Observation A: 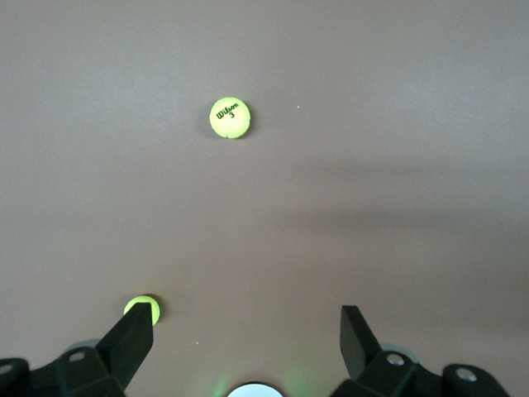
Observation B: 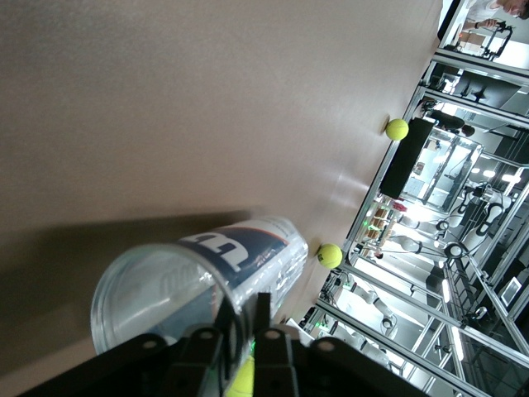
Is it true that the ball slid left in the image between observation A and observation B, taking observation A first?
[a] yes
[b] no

b

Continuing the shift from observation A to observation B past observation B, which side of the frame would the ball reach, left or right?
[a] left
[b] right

b

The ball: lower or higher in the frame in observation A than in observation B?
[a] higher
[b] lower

a

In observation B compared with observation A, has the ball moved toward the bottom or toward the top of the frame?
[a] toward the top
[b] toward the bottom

b

